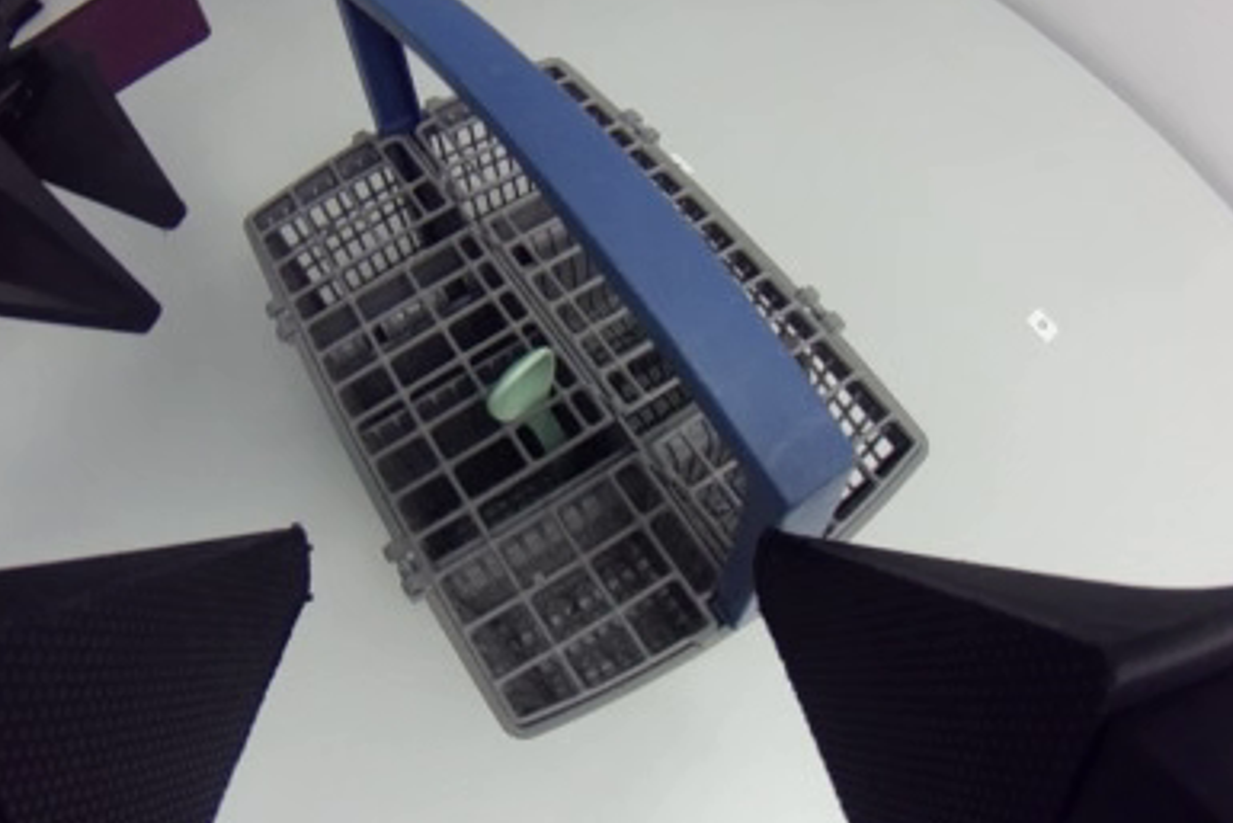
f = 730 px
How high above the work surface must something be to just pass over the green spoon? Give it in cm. 14.9 centimetres
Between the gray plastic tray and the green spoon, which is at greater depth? the gray plastic tray
